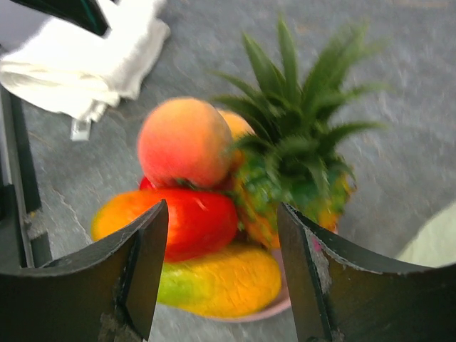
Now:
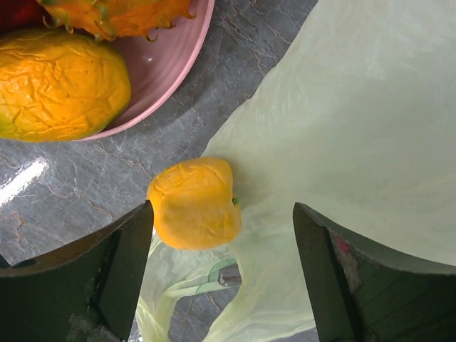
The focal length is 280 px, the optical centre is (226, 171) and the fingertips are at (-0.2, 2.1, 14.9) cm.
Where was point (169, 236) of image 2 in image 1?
out of view
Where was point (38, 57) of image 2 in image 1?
[240, 257]
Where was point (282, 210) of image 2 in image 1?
out of view
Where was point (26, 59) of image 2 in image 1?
[232, 257]
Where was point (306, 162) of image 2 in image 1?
out of view
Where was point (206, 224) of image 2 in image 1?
out of view
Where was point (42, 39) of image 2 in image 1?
[241, 247]
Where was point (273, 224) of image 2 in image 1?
out of view
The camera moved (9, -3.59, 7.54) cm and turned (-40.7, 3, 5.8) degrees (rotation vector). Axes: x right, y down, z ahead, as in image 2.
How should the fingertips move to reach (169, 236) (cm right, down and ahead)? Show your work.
In image 1: out of view, so can't triangulate
Estimated depth ≈ 15.6 cm
Right of the camera = (x - centre x) · depth / focal length = (169 - 226) · 15.6 / 280 = -3.2 cm
Down from the camera = (y - centre y) · depth / focal length = (236 - 171) · 15.6 / 280 = 3.6 cm
From the fingertips = (right, down, depth) - fingertips = (-3.2, 3.6, 15.6) - (-0.2, 2.1, 14.9) = (-3.0, 1.5, 0.7) cm
If I closed now, would that point be between the fingertips? maybe
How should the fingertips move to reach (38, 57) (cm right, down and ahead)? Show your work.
In image 1: (240, 257)
Lens distortion: small
With the camera's turn undone = (240, 257) rotated by (40.7, -3, -5.8) degrees = (223, 48)
Disparity in x = 223 - 38 = 185 px
Pixels from centre = 223 - 226 = -3 px
Depth = (focal length · move right - pixels from centre · move ahead) / disparity = (280 · 9 - (-3) · 7.54) / 185 = (2520 - (-22.62)) / 185 = 2542.62 / 185 = 13.7 cm
Right of the camera ≈ -9.3 cm
Down from the camera ≈ -5.7 cm
From the fingertips = (right, down, depth) - fingertips = (-9.3, -5.7, 13.7) - (-0.2, 2.1, 14.9) = (-9.1, -7.8, -1.2) cm
If I closed now, would that point be between the fingertips? no
